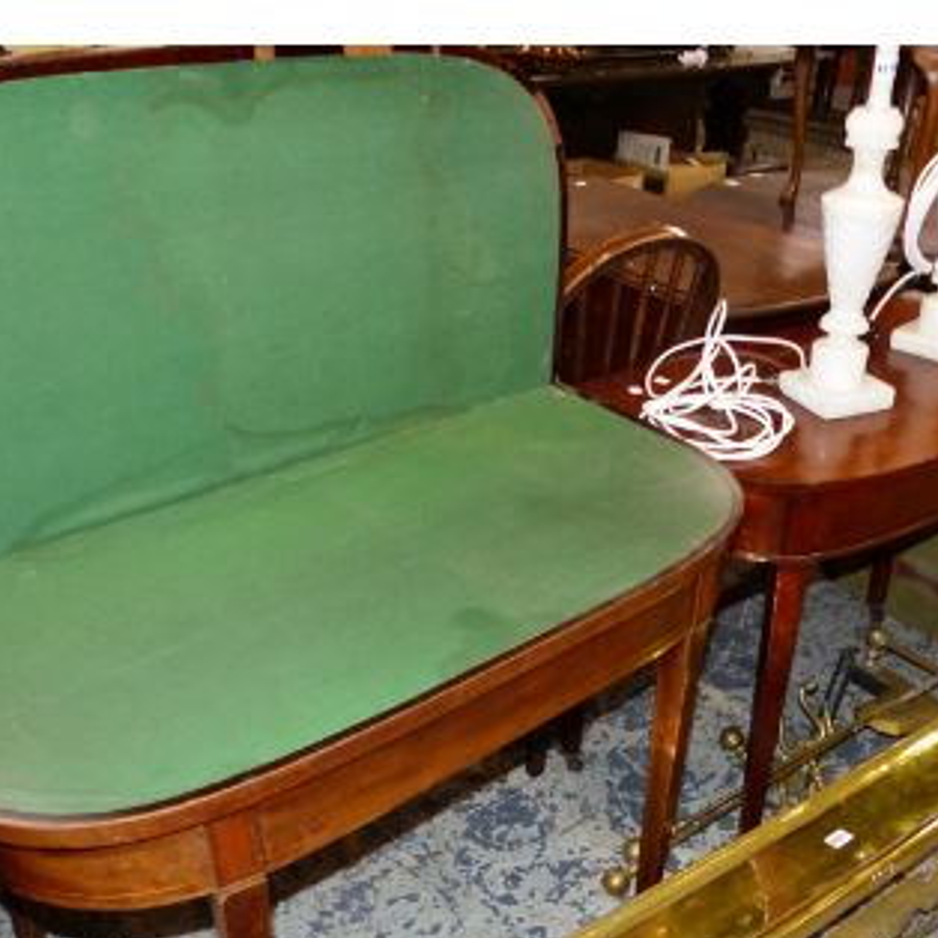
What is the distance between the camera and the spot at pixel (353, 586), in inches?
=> 73.7in
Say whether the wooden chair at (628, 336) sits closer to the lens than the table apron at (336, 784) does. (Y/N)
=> N
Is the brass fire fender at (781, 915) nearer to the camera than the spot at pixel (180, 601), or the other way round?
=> The spot at pixel (180, 601)
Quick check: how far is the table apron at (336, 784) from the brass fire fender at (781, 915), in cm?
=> 66.7cm
